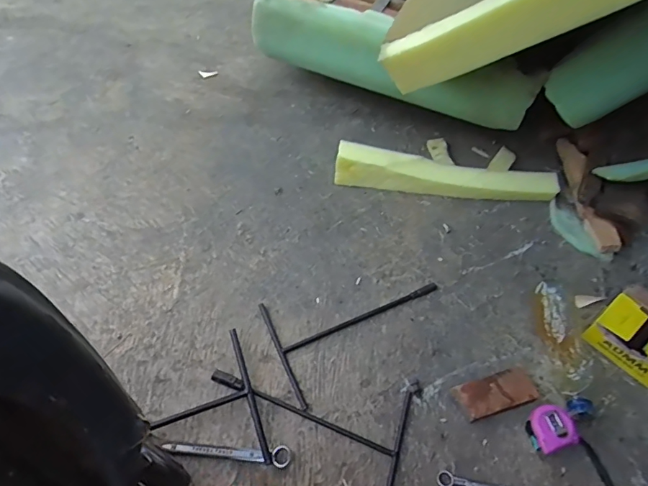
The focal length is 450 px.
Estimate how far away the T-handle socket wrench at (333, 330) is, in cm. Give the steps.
Edge pixels: (259, 309), (437, 288)
Actual span parallel to the image plane ≈ 28.7 cm
Apparent span = √((437 - 259)² + (309 - 288)²) = 179 px
Distance = focal length · actual span / apparent span = 450 · 28.7 / 179 = 72.2 cm
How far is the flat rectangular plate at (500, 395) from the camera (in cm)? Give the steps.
Edge pixels: (459, 405), (532, 380)
Actual span parallel to the image plane ≈ 11.2 cm
Apparent span = √((532 - 459)² + (405 - 380)²) = 77 px
Distance = focal length · actual span / apparent span = 450 · 11.2 / 77 = 65.5 cm
